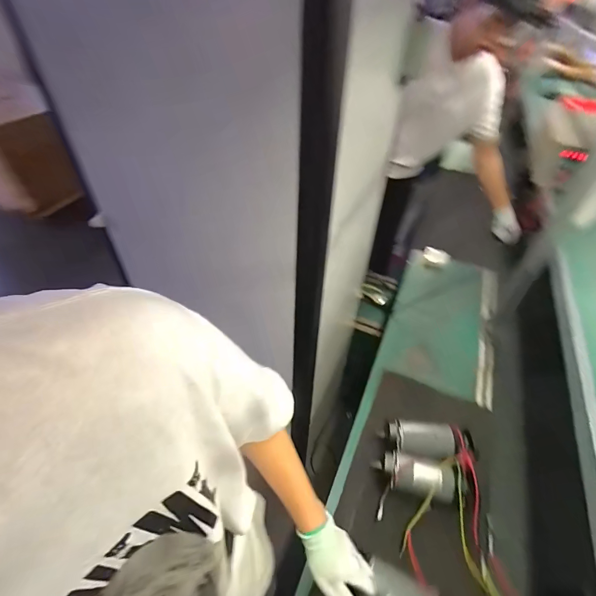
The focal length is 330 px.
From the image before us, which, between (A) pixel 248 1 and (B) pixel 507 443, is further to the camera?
(B) pixel 507 443

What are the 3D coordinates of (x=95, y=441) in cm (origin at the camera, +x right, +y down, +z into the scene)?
(-11.1, 7.9, 18.3)

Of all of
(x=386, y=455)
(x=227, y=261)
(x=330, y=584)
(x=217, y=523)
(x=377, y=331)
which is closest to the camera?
(x=217, y=523)

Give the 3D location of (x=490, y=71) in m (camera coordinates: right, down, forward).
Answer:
(0.642, -0.754, 1.111)

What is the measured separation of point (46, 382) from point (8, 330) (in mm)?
33

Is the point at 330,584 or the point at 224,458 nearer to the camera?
the point at 224,458

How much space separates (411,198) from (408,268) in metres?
1.159

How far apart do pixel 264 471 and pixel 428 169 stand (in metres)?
2.231

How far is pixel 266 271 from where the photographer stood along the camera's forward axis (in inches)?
28.24

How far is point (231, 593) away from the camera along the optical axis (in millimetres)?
455

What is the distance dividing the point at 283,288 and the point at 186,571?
0.521 metres

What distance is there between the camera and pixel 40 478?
6.62 inches

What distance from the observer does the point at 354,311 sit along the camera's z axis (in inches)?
54.47

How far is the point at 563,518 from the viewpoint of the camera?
2.250ft

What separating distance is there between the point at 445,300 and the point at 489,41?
834 mm

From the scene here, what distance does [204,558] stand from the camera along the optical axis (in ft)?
0.991

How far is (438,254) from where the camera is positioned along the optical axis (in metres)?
1.462

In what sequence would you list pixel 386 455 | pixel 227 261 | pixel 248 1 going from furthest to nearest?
1. pixel 386 455
2. pixel 227 261
3. pixel 248 1

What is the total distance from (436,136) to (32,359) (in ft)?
4.990

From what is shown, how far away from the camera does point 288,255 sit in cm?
68.5

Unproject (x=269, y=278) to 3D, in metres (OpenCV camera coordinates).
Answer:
(-0.063, -0.042, 0.731)

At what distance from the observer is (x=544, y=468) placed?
2.436 ft

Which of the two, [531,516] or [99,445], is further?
[531,516]
